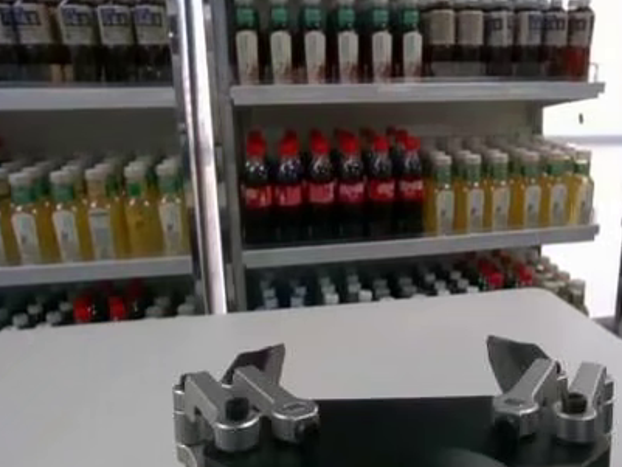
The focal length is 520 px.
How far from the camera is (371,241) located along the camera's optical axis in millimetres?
1192

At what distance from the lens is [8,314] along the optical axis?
131.1 centimetres

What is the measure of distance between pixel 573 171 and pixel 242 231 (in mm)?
815

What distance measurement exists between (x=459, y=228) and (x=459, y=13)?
496 mm

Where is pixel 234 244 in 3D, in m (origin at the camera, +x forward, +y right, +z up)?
(1.147, -0.160, -0.024)

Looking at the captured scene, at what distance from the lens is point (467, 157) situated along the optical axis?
1.185m

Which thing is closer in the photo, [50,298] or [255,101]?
[255,101]

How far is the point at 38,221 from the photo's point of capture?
1.155m

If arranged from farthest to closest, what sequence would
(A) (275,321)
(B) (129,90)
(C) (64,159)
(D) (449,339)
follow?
1. (C) (64,159)
2. (B) (129,90)
3. (A) (275,321)
4. (D) (449,339)

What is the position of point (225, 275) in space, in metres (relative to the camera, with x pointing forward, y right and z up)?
(1.077, -0.169, -0.086)

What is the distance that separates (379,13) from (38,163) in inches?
34.12

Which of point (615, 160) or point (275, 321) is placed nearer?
point (275, 321)

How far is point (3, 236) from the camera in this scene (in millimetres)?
1153

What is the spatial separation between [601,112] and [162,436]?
1803 mm

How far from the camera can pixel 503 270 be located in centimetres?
132.5

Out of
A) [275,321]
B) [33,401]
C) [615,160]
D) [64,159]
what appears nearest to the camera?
[33,401]

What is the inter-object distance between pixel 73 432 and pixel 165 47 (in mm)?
894

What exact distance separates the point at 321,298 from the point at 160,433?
2.747 feet

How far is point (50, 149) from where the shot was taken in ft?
4.662

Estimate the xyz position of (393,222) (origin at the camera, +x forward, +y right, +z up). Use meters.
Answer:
(1.220, 0.199, 0.026)

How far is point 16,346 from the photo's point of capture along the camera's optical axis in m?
0.605

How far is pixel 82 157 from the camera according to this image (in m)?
1.292

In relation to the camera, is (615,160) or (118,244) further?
(615,160)
